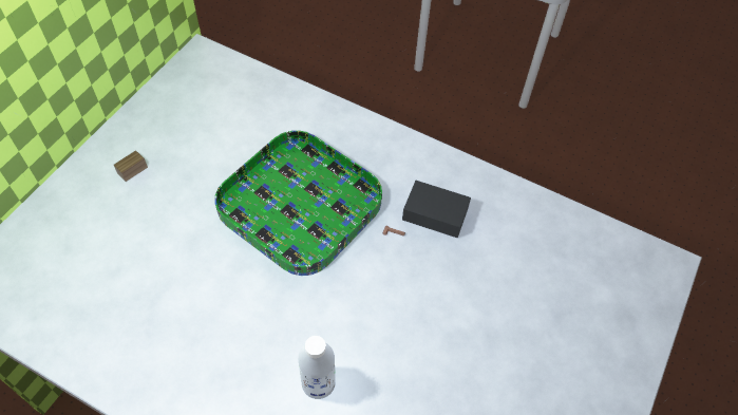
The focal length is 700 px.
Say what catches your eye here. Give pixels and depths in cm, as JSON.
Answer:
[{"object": "tray", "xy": [299, 202], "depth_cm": 135.5}, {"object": "box", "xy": [436, 208], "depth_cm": 131.2}, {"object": "bottle", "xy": [317, 368], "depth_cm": 104.6}, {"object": "block", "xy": [130, 166], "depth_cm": 135.7}]

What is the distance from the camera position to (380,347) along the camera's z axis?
47.12 inches

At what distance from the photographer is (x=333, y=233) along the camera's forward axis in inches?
51.87

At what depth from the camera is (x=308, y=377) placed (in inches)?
42.02

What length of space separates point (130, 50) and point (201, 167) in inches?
11.12

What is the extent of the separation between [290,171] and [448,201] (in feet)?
1.05

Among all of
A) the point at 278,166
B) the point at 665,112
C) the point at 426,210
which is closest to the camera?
the point at 426,210

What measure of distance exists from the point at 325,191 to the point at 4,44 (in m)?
0.60

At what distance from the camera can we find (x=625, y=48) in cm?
250.8

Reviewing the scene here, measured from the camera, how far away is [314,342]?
1.03m

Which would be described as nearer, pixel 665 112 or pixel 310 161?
pixel 310 161

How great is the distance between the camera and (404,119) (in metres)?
2.29

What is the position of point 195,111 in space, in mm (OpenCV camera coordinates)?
(-363, -202, 1479)

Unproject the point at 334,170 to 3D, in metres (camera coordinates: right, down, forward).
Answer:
(-0.069, -0.074, 1.400)

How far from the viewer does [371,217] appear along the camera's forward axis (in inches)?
52.23

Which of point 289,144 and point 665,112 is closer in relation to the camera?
point 289,144

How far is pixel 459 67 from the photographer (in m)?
2.43

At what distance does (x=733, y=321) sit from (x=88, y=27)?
5.783 ft
